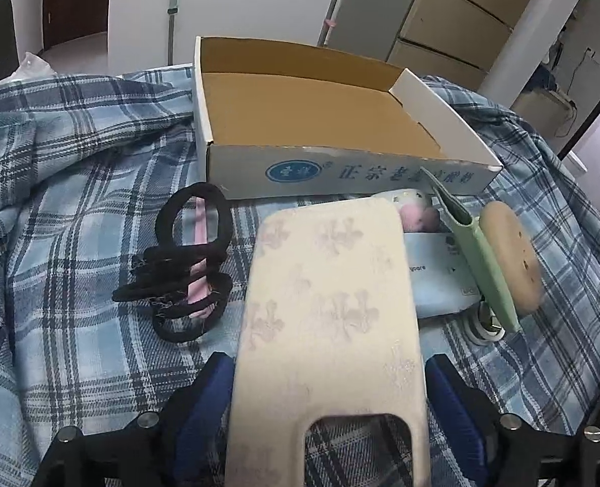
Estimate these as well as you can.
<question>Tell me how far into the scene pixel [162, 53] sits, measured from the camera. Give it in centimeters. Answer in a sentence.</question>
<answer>From where the picture was taken, pixel [162, 53] is about 98.9 cm away.</answer>
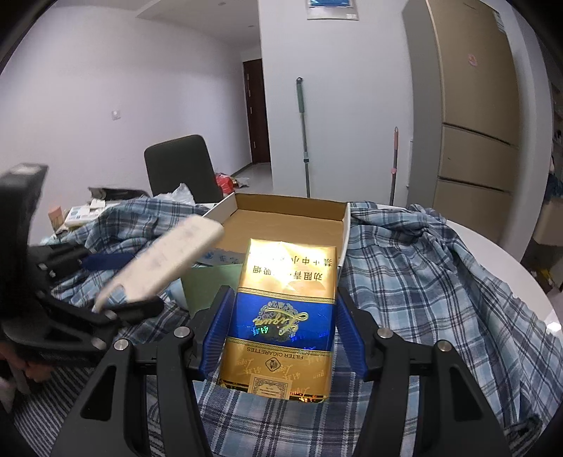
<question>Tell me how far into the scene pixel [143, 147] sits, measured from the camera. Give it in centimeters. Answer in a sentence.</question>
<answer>From where the picture was taken, pixel [143, 147] is about 163.5 cm away.</answer>
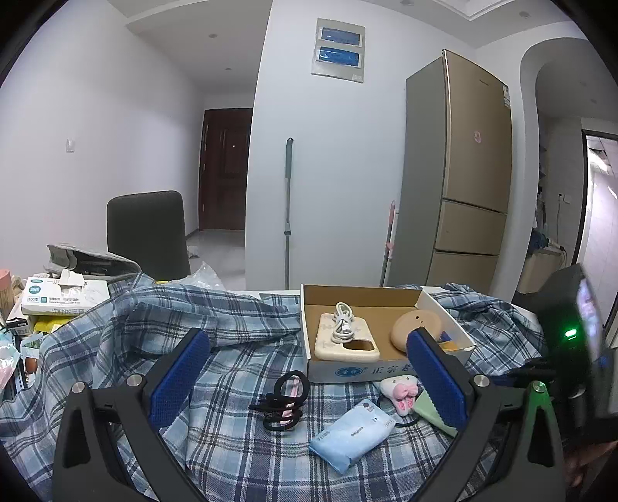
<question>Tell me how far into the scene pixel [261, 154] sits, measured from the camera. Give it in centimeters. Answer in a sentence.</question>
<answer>From where the picture was taken, pixel [261, 154] is about 125.4 cm away.</answer>
